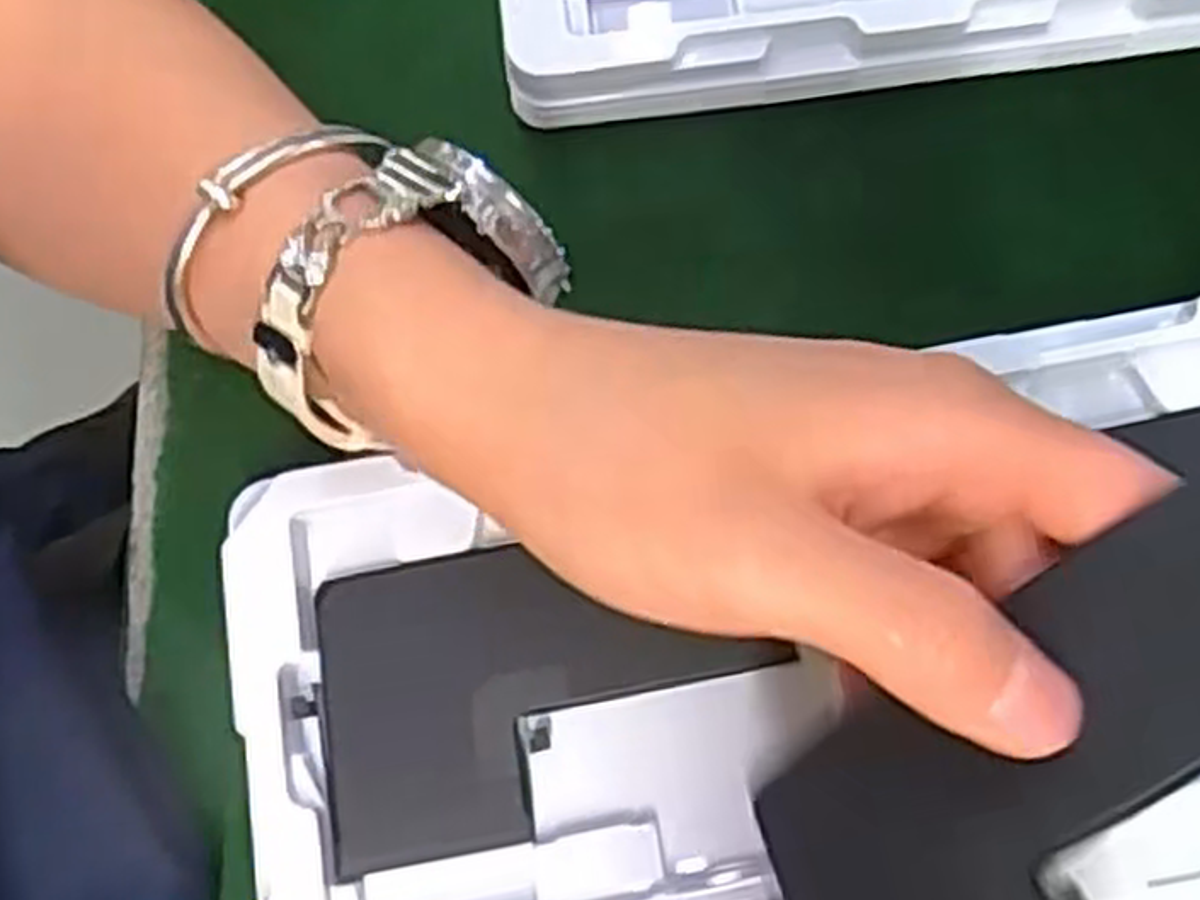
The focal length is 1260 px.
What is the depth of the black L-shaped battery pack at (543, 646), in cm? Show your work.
Opposite edges: (321, 749), (795, 652)
Physical size ≈ 11.0 cm
Size in pixels = √((795 - 321)² + (749 - 652)²) = 484 px
Depth = focal length · physical size / size in pixels = 1260 · 11.0 / 484 = 28.6 cm
